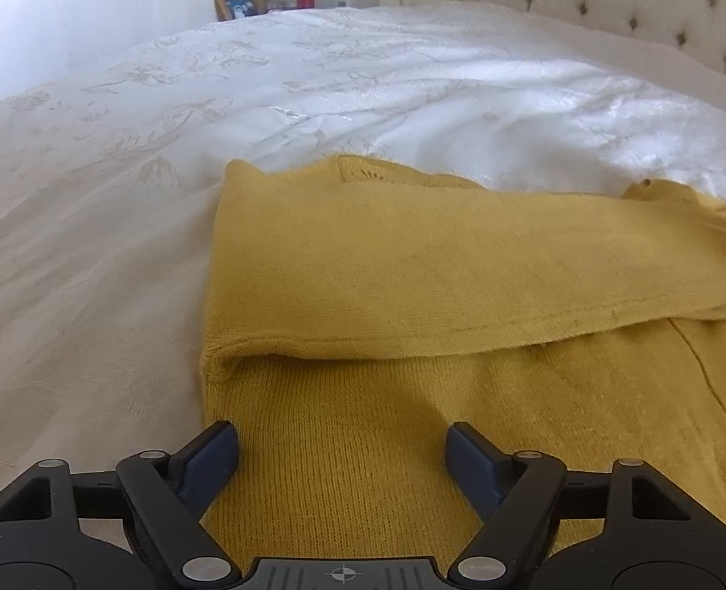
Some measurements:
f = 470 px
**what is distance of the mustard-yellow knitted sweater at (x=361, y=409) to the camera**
roughly 15.1cm

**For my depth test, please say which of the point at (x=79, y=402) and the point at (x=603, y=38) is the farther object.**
the point at (x=603, y=38)

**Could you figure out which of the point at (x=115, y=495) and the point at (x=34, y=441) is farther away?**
the point at (x=34, y=441)

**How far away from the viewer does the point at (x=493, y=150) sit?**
roughly 36.1cm

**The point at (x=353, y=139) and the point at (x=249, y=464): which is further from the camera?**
the point at (x=353, y=139)

